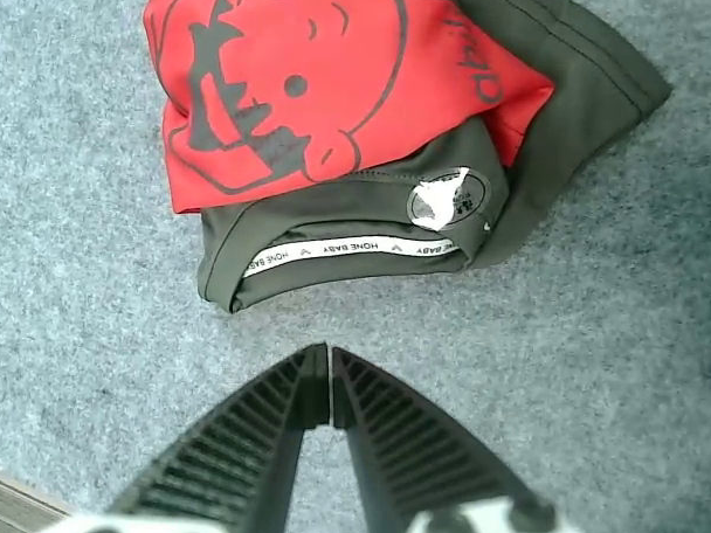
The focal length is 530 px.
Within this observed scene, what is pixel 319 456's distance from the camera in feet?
0.95

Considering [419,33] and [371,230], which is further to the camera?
[371,230]

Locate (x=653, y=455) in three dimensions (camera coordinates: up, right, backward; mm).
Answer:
(-90, 141, -251)

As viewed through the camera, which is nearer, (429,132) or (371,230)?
(429,132)

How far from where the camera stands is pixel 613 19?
0.25 metres

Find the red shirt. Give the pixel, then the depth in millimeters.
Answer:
[324, 81], 217 millimeters

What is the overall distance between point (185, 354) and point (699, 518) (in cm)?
27.5

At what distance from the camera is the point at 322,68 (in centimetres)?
21.6

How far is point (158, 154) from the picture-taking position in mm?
303

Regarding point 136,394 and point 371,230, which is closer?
point 371,230

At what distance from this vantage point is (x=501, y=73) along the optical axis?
0.21 meters

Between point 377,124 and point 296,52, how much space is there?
4.6 cm

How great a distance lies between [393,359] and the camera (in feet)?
0.91

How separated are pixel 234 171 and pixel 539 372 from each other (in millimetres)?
175

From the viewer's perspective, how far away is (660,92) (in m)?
0.23

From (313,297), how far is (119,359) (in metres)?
0.13

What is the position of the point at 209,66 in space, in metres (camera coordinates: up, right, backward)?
(0.086, -0.062, -0.228)

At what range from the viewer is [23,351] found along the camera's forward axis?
0.33 metres
